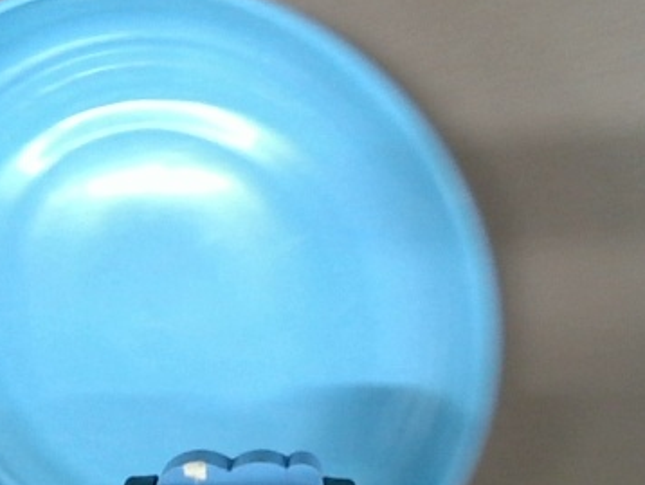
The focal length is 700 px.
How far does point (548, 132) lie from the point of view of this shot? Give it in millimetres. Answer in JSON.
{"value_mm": 202}
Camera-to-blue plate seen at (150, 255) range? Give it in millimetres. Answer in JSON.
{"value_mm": 213}
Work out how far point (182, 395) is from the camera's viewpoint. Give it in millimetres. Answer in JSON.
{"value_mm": 218}
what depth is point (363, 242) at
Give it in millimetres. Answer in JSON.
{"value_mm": 204}
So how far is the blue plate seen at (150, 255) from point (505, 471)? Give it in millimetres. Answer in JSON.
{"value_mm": 129}
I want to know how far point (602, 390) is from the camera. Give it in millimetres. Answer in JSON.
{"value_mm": 211}
